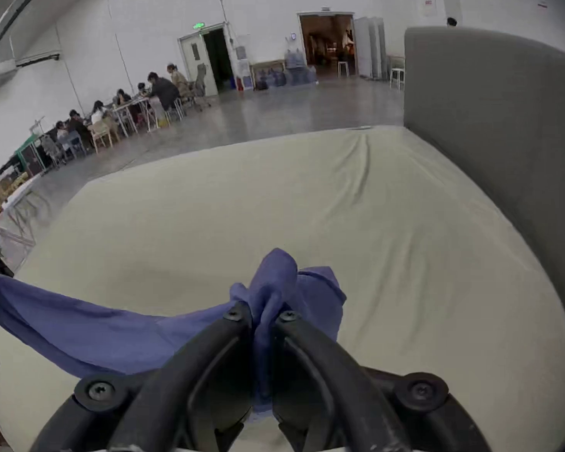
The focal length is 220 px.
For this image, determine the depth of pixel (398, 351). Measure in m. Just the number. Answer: 0.294
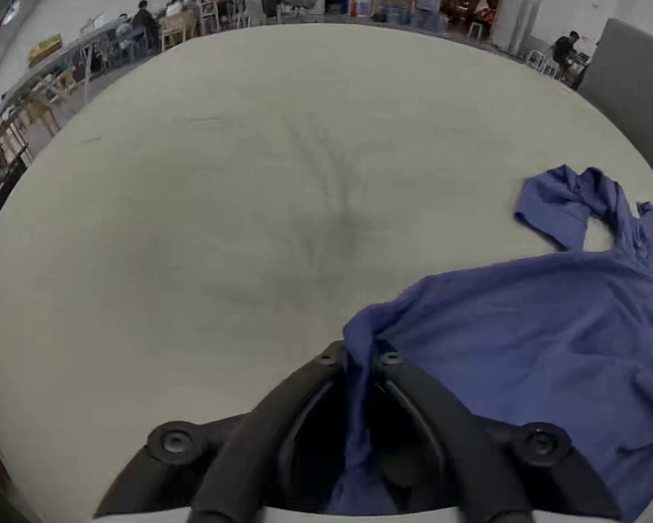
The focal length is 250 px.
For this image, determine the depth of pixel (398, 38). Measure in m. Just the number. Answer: 0.507
